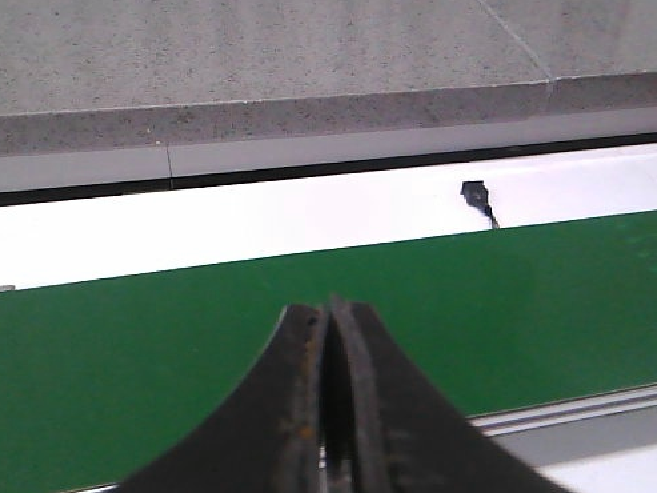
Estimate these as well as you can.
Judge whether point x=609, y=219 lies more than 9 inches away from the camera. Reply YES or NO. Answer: YES
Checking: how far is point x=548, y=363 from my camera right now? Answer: 16.2 inches
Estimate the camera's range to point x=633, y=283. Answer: 18.1 inches
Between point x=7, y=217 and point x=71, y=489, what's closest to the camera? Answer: point x=71, y=489
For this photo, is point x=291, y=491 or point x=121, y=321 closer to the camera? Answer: point x=291, y=491
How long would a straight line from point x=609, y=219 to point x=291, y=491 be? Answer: 19.6 inches
